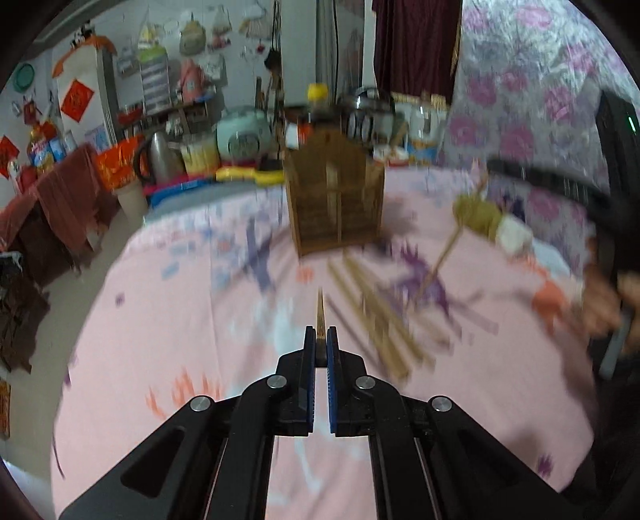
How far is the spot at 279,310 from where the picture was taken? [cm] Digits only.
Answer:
30.7
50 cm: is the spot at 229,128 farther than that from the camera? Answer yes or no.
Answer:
yes
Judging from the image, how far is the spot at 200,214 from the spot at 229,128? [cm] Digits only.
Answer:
45.3
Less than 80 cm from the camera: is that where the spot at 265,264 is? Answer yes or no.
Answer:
yes
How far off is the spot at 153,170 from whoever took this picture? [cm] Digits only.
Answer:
76.0
